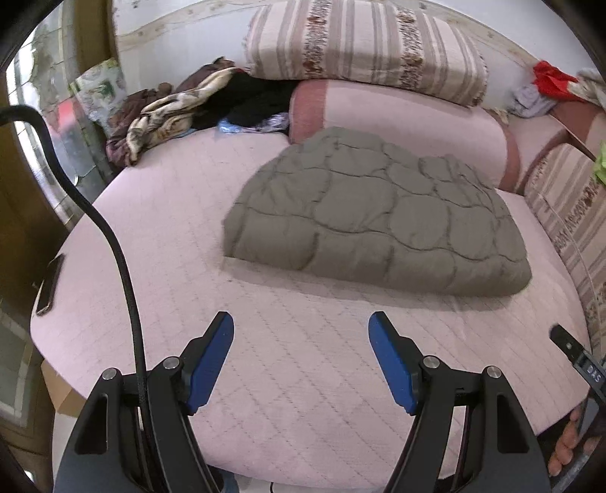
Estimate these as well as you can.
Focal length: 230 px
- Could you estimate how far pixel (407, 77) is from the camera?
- 19.0 inches
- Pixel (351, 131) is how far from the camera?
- 16.4 inches
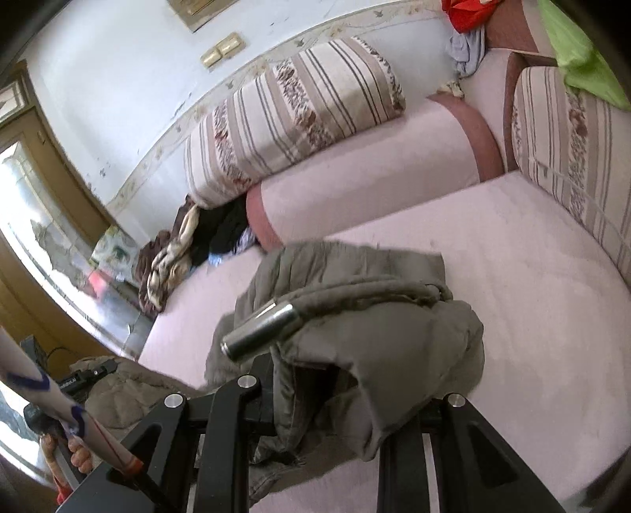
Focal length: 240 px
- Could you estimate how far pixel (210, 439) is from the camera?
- 2.0 inches
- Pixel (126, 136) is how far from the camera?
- 30.0 inches
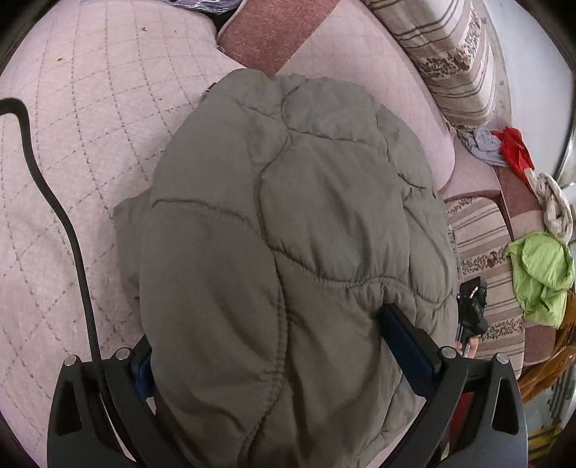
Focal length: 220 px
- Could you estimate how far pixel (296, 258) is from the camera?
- 3.5 inches
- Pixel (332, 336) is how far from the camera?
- 3.4 inches
